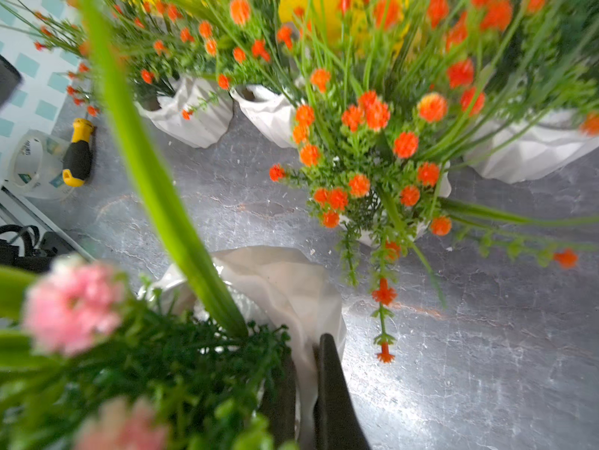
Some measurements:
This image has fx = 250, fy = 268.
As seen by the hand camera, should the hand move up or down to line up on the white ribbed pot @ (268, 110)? Shift up.
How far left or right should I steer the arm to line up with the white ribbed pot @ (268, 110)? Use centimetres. Probably 3.0 cm left.
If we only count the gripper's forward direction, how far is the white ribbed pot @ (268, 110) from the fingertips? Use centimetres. Something like 18.5 cm.
